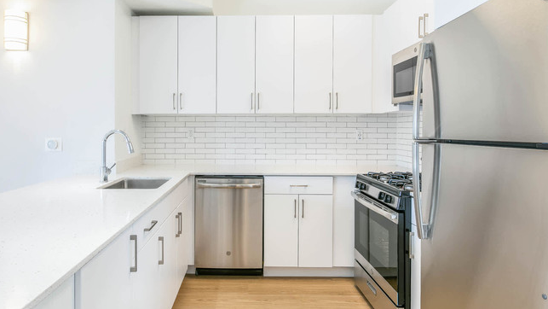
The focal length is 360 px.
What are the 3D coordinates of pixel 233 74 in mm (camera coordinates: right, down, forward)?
(-355, -706, 3205)

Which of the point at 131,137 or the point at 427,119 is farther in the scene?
the point at 131,137

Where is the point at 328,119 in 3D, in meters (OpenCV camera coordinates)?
(0.53, -0.35, 3.55)

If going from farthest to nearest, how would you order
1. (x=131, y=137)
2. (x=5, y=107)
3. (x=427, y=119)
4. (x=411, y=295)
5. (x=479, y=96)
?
(x=131, y=137) > (x=5, y=107) > (x=411, y=295) > (x=427, y=119) > (x=479, y=96)

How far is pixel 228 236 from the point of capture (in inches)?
119

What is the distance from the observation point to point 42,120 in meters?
2.77

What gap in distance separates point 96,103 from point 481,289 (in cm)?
274

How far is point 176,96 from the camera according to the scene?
10.5 feet

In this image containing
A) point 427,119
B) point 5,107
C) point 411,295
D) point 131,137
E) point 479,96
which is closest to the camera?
point 479,96

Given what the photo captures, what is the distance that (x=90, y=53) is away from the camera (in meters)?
2.78

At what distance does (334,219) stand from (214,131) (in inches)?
56.2

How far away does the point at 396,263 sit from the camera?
2.19 meters

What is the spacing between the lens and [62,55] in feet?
9.06

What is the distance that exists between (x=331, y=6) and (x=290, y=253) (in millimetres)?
2385

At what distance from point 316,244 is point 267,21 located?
197cm

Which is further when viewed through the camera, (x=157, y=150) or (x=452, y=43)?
(x=157, y=150)

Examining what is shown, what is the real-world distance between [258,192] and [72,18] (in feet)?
6.46

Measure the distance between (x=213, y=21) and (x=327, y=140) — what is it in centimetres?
153

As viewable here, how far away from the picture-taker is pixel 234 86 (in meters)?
3.20

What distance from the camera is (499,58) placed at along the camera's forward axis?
3.61 ft

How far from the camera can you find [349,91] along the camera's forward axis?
321 centimetres

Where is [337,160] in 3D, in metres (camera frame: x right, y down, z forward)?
(0.63, 0.05, 3.58)

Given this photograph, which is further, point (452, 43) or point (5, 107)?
point (5, 107)
